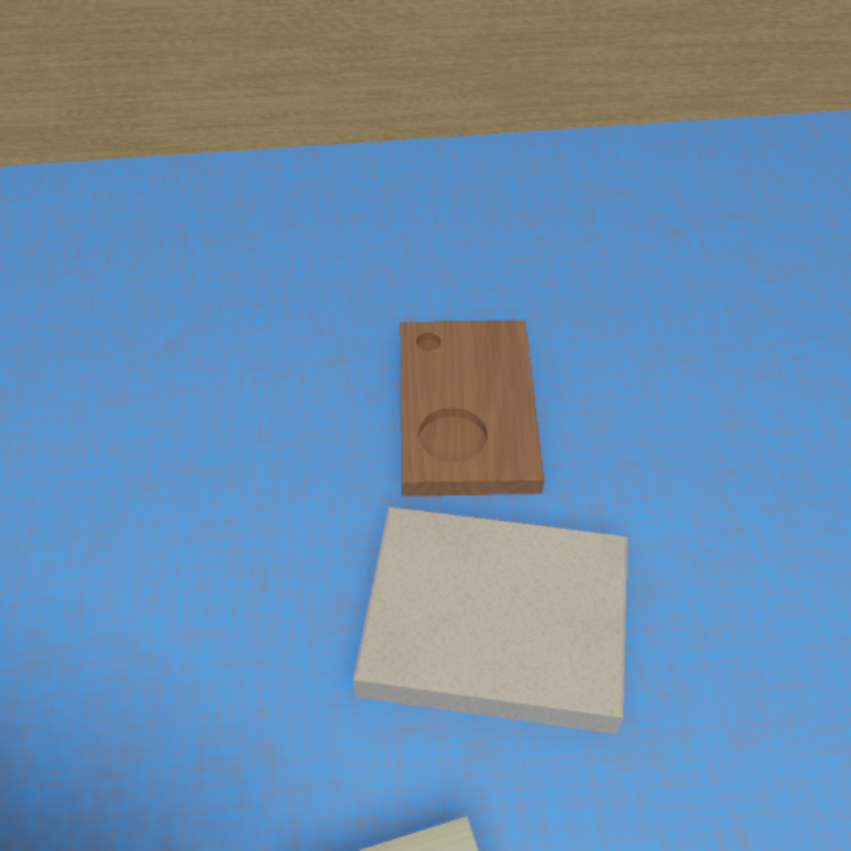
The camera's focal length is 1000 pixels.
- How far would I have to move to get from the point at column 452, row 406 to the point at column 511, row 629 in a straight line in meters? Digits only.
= 0.086
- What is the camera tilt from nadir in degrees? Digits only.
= 39
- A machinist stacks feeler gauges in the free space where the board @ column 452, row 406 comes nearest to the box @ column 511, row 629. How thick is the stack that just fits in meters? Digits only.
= 0.012
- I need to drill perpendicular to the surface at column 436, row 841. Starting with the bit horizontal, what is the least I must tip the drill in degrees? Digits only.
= 90
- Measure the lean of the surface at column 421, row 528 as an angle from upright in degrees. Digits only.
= 90
